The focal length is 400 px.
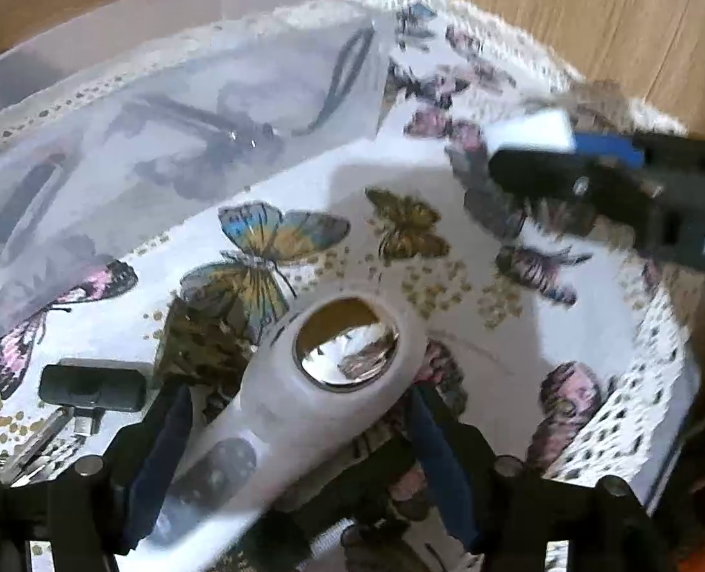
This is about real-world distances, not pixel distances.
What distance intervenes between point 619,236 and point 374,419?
0.612 feet

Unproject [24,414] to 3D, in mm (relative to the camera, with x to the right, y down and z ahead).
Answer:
(-123, 50, 106)

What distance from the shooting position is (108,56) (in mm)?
208

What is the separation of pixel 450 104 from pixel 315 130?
121 millimetres

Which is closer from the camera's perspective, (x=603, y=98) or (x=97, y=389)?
(x=97, y=389)

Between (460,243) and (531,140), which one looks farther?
(460,243)

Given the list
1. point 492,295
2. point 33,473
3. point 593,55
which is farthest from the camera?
point 593,55

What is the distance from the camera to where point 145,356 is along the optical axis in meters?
0.129

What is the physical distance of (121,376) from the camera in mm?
120

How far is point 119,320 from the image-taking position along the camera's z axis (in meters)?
0.134

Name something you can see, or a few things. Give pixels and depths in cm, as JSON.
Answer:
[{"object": "white flashlight", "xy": [299, 400], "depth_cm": 9.7}, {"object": "butterfly cloth", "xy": [460, 271], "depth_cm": 16.9}, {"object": "white adapter", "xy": [534, 130], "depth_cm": 12.9}]

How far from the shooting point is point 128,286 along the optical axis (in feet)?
0.467

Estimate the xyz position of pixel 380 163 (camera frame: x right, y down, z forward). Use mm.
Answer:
(16, -65, 203)

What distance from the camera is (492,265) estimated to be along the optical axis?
0.173m

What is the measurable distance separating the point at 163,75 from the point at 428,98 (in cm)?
19.5

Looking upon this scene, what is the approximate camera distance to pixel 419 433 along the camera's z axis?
0.329 feet

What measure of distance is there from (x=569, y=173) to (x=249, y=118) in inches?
4.90

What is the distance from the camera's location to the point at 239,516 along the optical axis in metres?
0.091
